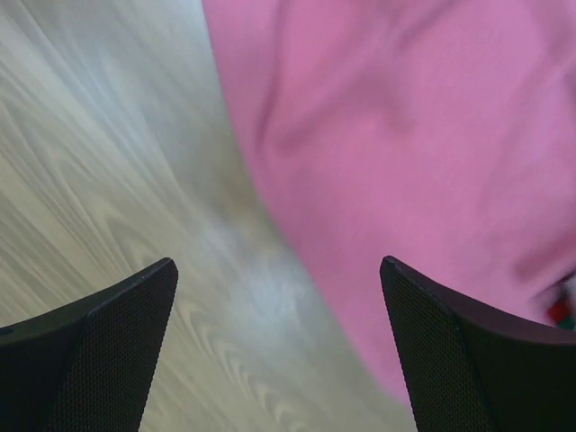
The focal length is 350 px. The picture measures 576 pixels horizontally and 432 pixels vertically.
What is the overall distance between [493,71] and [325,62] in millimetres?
108

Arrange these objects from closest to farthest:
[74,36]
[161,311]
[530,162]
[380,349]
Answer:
1. [161,311]
2. [74,36]
3. [530,162]
4. [380,349]

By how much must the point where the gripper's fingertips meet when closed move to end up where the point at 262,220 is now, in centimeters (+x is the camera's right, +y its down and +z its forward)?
(-1.3, -1.8, 9.1)

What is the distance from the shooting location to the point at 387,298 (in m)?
0.14

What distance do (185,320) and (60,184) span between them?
126 mm

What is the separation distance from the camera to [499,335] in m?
0.07

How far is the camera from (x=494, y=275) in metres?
0.25

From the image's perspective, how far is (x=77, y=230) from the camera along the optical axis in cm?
24.1

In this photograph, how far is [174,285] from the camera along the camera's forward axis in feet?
0.49

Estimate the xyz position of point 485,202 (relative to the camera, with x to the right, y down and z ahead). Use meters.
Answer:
(0.134, -0.010, 0.240)

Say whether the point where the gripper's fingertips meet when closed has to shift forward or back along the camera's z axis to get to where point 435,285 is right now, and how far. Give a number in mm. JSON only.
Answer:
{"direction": "back", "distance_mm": 40}

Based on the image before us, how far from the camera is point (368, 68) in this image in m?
0.22

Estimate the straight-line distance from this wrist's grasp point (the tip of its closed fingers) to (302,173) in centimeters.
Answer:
9.8

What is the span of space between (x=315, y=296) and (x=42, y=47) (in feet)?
0.78

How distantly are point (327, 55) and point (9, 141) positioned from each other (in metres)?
0.21

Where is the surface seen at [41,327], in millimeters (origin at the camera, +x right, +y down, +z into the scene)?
(-56, 25, 79)

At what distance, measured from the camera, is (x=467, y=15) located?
0.703 ft

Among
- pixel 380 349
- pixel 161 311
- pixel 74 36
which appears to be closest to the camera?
pixel 161 311

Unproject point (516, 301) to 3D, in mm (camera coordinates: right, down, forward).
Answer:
(161, 60, 250)

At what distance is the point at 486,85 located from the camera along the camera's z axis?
224 mm

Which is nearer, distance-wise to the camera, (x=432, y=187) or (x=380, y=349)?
(x=432, y=187)

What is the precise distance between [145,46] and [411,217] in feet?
0.67

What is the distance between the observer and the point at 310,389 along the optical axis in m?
0.27

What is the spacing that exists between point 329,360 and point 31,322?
0.22 meters

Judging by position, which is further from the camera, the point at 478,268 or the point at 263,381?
the point at 263,381

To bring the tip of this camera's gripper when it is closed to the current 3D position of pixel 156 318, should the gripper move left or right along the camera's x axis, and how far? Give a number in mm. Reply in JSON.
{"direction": "left", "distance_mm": 43}

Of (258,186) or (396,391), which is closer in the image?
(258,186)
